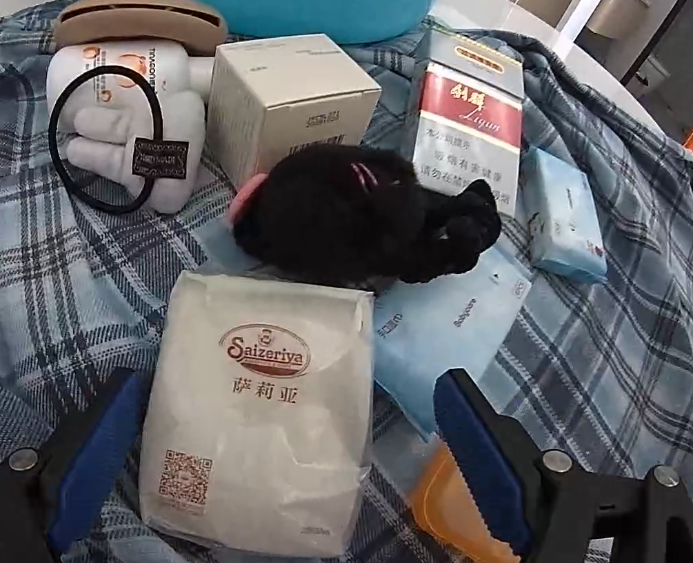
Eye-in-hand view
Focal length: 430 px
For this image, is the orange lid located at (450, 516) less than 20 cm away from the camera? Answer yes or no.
yes
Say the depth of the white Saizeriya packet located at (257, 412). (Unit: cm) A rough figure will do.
10 cm
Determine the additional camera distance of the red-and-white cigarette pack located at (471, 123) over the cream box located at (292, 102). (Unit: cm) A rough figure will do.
5 cm
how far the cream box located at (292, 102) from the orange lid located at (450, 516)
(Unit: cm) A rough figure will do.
14 cm
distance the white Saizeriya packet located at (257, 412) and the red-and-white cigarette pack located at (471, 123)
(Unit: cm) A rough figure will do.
15 cm
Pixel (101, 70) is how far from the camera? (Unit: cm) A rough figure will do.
12 cm
